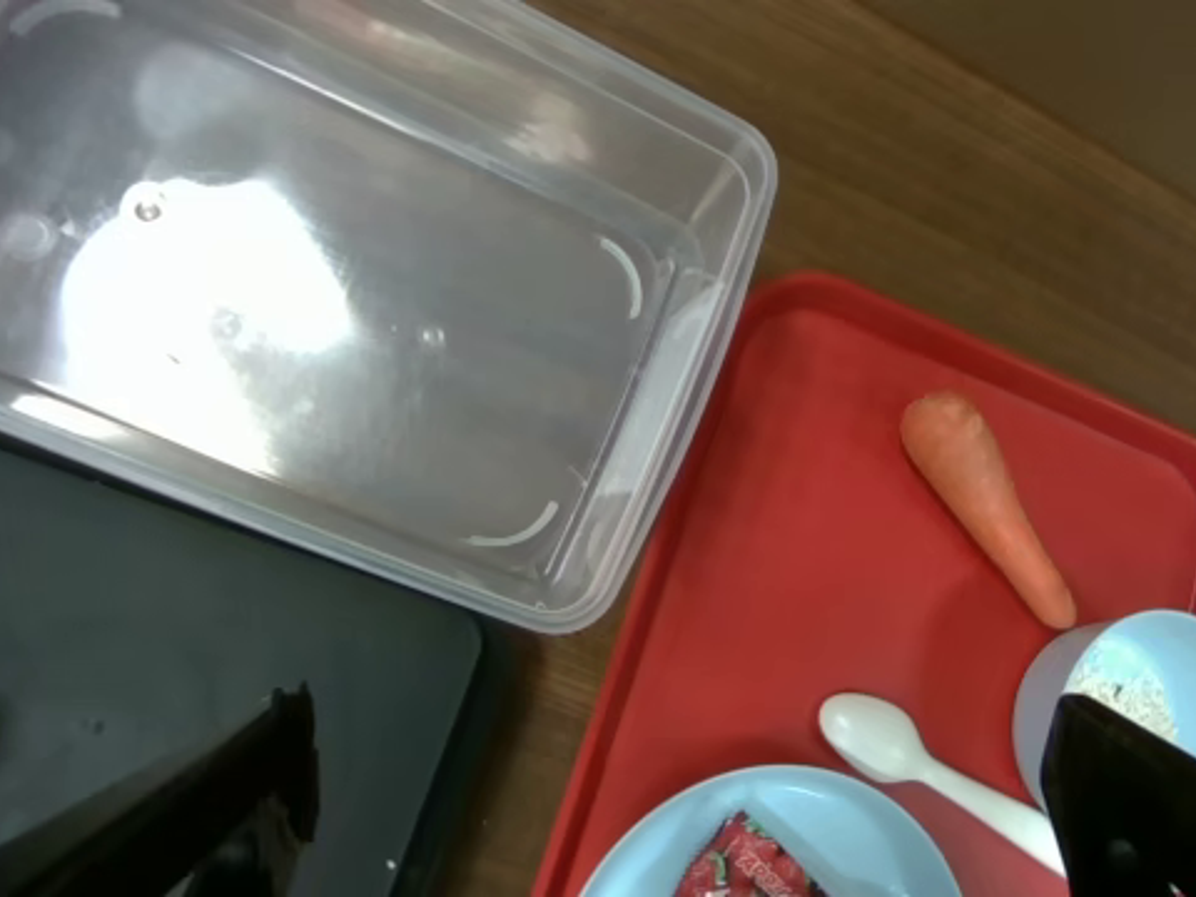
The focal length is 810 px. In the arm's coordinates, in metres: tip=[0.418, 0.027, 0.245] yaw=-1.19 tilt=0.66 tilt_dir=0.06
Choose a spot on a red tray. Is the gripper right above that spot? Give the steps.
Red tray: pixel (821, 589)
Spot straight below the gripper: (562, 643)
Gap right in the picture ≈ 0.127 m
Gap up in the picture ≈ 0.015 m
Picture right, in the arm's axes = (cos(yaw), sin(yaw)) = (cos(-1.19), sin(-1.19)) = (0.372, -0.928)
Picture up, in the arm's axes = (-sin(yaw), cos(yaw)) = (0.928, 0.372)
Move = gap right * picture right + gap up * picture up = 0.127 * (0.372, -0.928) + 0.015 * (0.928, 0.372) = (0.061, -0.112) m
New position = tip + move = (0.418, 0.027) + (0.061, -0.112) = (0.479, -0.085) m
Distance to move = sqrt(0.061^2 + (-0.112)^2) = 0.128 m
Lined up (within 0.02 m)? 0.128 >= 0.02, so no
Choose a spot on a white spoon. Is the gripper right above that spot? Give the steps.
White spoon: pixel (870, 731)
Spot straight below the gripper: (562, 643)
Gap right in the picture ≈ 0.144 m
Gap up in the picture ≈ -0.046 m
Picture right, in the arm's axes = (cos(yaw), sin(yaw)) = (cos(-1.19), sin(-1.19)) = (0.372, -0.928)
Picture up, in the arm's axes = (-sin(yaw), cos(yaw)) = (0.928, 0.372)
Move = gap right * picture right + gap up * picture up = 0.144 * (0.372, -0.928) + (-0.046) * (0.928, 0.372) = (0.011, -0.151) m
New position = tip + move = (0.418, 0.027) + (0.011, -0.151) = (0.429, -0.124) m
Distance to move = sqrt(0.011^2 + (-0.151)^2) = 0.151 m
Lined up (within 0.02 m)? 0.151 >= 0.02, so no
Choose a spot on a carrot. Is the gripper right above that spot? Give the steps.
Carrot: pixel (948, 437)
Spot straight below the gripper: (562, 643)
Gap right in the picture ≈ 0.174 m
Gap up in the picture ≈ 0.083 m
Picture right, in the arm's axes = (cos(yaw), sin(yaw)) = (cos(-1.19), sin(-1.19)) = (0.372, -0.928)
Picture up, in the arm's axes = (-sin(yaw), cos(yaw)) = (0.928, 0.372)
Move = gap right * picture right + gap up * picture up = 0.174 * (0.372, -0.928) + 0.083 * (0.928, 0.372) = (0.142, -0.131) m
New position = tip + move = (0.418, 0.027) + (0.142, -0.131) = (0.560, -0.104) m
Distance to move = sqrt(0.142^2 + (-0.131)^2) = 0.193 m
Lined up (within 0.02 m)? 0.193 >= 0.02, so no
